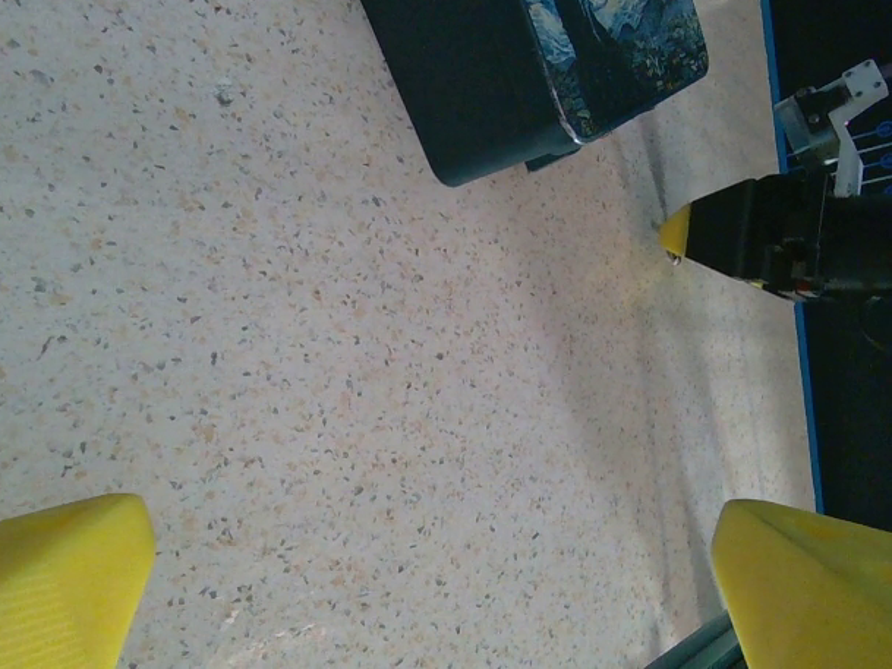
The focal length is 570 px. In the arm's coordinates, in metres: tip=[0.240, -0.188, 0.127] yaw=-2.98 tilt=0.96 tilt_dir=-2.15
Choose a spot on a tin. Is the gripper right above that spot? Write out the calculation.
Tin: pixel (542, 54)
Where the gripper would land: (172, 473)
Offset right in the picture ≈ 0.093 m
Offset up in the picture ≈ 0.150 m
Picture right, in the arm's axes = (cos(yaw), sin(yaw)) = (cos(-2.98), sin(-2.98)) = (-0.987, -0.161)
Picture up, in the arm's axes = (-sin(yaw), cos(yaw)) = (0.161, -0.987)
Move = offset right × picture right + offset up × picture up = 0.093 × (-0.987, -0.161) + 0.150 × (0.161, -0.987) = (-0.068, -0.163) m
Goal = tip + move = (0.240, -0.188) + (-0.068, -0.163) = (0.172, -0.351) m
Distance to move = √((-0.068)² + (-0.163)²) = 0.177 m
Lined up (within 0.02 m)? 0.177 ≥ 0.02, so no
